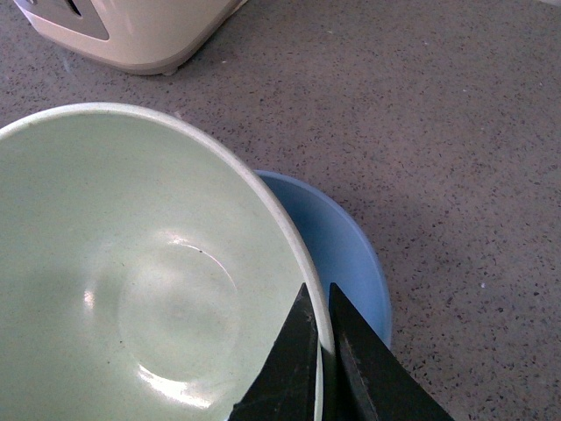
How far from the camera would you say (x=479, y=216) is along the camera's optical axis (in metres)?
0.229

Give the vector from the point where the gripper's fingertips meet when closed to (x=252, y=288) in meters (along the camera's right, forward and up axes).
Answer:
(-0.018, 0.030, -0.005)

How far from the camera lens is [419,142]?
0.830 ft

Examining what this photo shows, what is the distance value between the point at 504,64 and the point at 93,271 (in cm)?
32.9

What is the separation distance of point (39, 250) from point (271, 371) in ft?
0.369

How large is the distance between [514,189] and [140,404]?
0.255 metres

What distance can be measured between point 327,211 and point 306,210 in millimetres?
12

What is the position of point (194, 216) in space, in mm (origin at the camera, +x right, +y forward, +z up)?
(-33, 132, 0)

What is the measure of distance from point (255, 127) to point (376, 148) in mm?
90

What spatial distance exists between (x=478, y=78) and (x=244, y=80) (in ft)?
0.615

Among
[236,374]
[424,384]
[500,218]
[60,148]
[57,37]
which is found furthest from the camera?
[57,37]

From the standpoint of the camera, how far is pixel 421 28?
0.985 ft

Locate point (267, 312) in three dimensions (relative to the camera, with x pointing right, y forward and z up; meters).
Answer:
(-0.005, 0.125, -0.035)

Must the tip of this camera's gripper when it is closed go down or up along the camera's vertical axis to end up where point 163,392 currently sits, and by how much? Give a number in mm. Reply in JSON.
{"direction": "down", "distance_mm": 48}

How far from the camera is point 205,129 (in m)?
0.262

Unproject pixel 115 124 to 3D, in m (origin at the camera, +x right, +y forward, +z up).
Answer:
(-0.045, 0.095, 0.025)

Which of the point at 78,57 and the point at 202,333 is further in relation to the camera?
the point at 78,57

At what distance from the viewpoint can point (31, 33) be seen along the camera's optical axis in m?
0.305

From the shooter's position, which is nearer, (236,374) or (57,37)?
(236,374)

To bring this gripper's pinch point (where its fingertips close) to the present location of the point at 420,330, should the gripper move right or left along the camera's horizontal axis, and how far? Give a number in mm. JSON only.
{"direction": "right", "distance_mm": 73}

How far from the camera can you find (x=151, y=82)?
0.281 meters

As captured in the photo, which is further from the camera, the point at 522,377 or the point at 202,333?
the point at 522,377

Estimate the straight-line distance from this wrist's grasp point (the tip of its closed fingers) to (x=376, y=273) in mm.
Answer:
62

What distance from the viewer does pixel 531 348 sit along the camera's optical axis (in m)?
0.197

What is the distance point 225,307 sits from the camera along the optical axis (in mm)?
137

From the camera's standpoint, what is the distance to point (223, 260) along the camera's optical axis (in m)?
0.137

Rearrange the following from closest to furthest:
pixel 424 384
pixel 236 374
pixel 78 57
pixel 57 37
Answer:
pixel 236 374 → pixel 424 384 → pixel 57 37 → pixel 78 57
